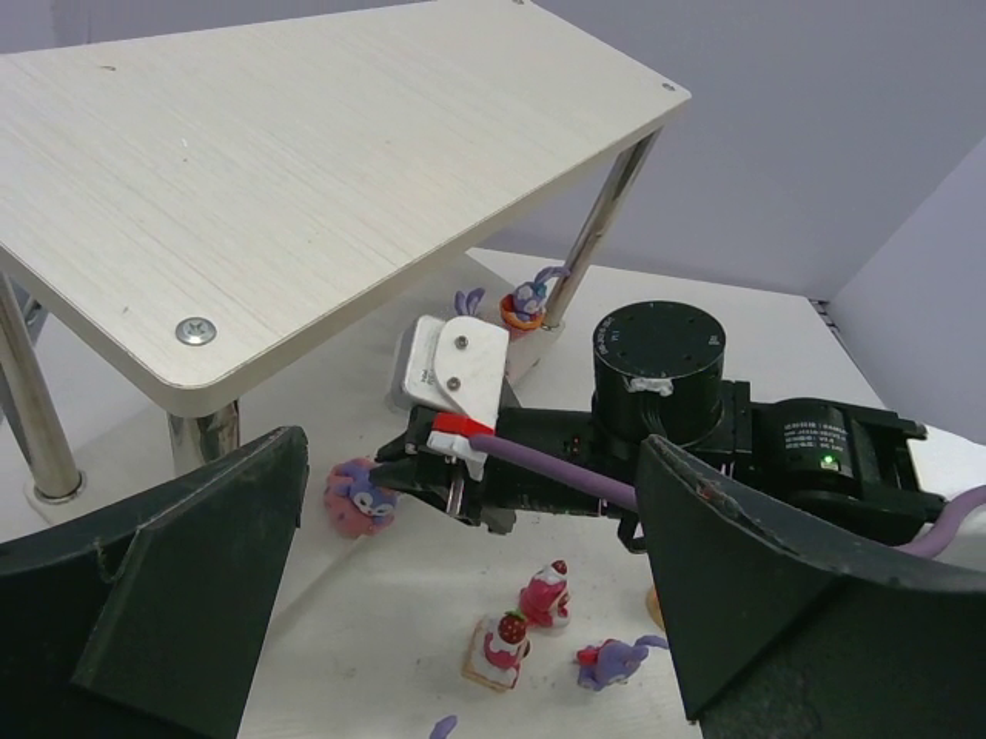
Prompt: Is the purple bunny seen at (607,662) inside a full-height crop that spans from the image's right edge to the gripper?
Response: Yes

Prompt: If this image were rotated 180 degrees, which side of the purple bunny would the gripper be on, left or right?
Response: Right

